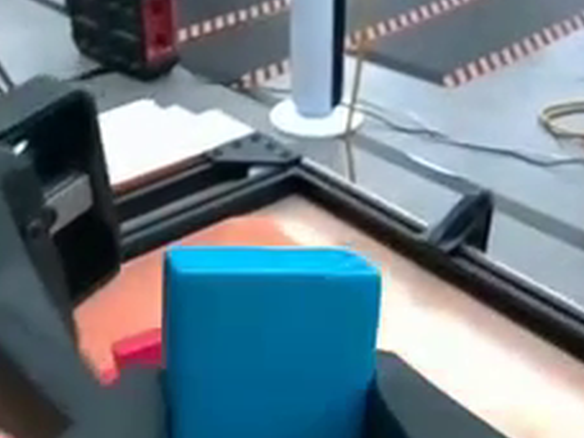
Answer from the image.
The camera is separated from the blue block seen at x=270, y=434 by 9.7 centimetres.
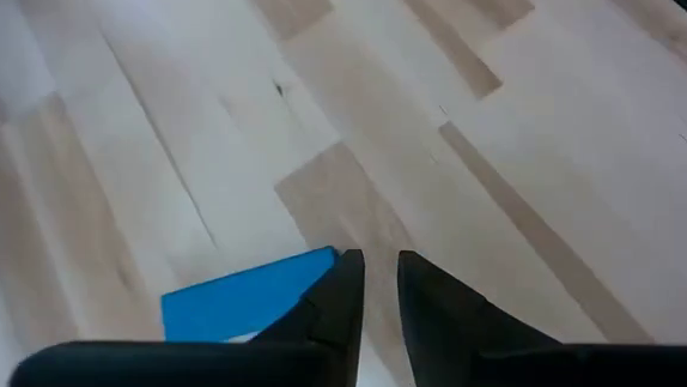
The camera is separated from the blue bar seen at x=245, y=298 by 18.5 centimetres.
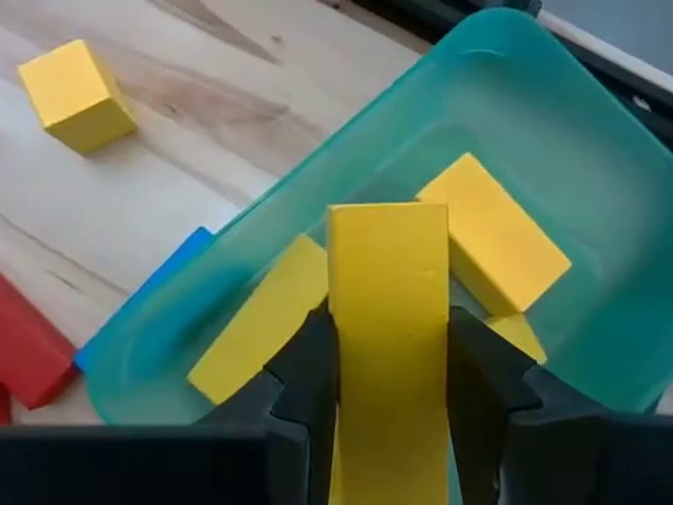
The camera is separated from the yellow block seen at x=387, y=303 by 9.3 centimetres.
